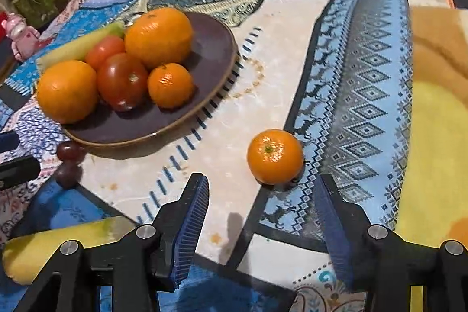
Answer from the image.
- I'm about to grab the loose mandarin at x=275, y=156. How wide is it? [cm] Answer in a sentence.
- To fit around the loose mandarin at x=275, y=156, the fingers should spread 3.4 centimeters.
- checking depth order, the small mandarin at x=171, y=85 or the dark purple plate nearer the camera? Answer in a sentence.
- Of the small mandarin at x=171, y=85 and the dark purple plate, the lower depth value goes to the small mandarin.
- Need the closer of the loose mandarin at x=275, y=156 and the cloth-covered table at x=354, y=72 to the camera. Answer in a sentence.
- Between the cloth-covered table and the loose mandarin at x=275, y=156, the nearer to the camera turns out to be the loose mandarin.
